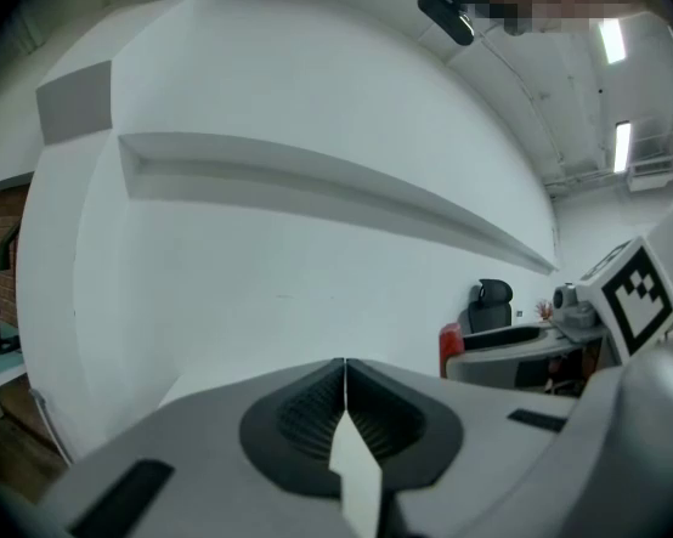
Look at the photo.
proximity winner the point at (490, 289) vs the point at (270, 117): the point at (270, 117)
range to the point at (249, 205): 0.542 metres
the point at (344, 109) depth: 0.509 metres
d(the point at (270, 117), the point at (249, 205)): 0.273 metres
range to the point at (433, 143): 0.665 metres
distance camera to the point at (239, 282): 0.527 metres
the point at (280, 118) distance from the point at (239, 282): 0.498 metres
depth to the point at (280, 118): 0.432 metres
